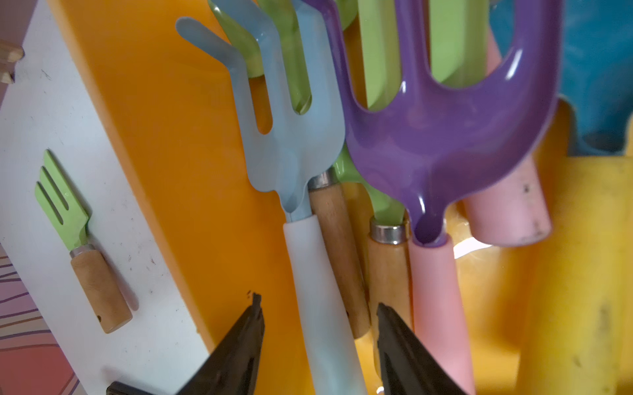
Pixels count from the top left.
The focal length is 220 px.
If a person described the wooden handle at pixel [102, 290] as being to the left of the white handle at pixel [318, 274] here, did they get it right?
yes
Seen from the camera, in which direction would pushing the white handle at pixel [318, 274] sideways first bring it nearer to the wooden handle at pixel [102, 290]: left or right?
left
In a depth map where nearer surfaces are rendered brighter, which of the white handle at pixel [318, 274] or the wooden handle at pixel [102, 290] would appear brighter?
the white handle
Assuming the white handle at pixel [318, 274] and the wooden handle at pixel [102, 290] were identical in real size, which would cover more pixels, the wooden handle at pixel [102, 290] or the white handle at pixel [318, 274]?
the white handle
